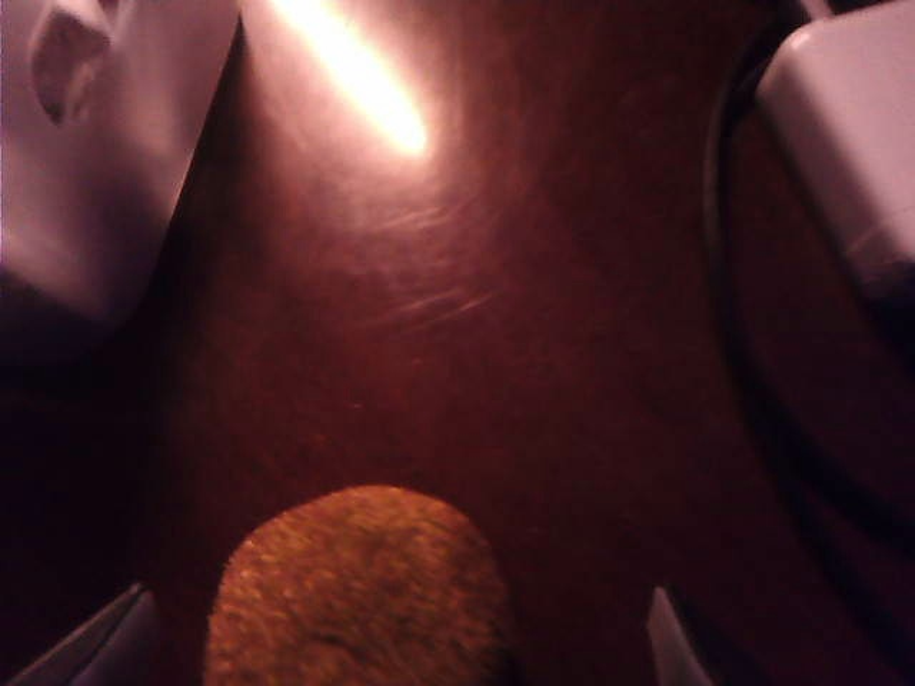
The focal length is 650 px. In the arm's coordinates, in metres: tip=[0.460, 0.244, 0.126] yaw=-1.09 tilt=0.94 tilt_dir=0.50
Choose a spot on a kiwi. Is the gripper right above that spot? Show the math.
Kiwi: pixel (358, 593)
Spot straight below the gripper: (415, 595)
Gap right in the image: about -0.009 m
Gap up in the image: about 0.000 m
Image right, in the arm's axes = (cos(yaw), sin(yaw)) = (cos(-1.09), sin(-1.09)) = (0.462, -0.887)
Image up, in the arm's axes = (-sin(yaw), cos(yaw)) = (0.887, 0.462)
Move = gap right * image right + gap up * image up = -0.009 * (0.462, -0.887) + 0.000 * (0.887, 0.462) = (-0.004, 0.008) m
New position = tip + move = (0.460, 0.244) + (-0.004, 0.008) = (0.456, 0.252) m
Length of the move = sqrt((-0.004)^2 + 0.008^2) = 0.009 m
Lined up (within 0.02 m)? 0.009 < 0.02, so yes
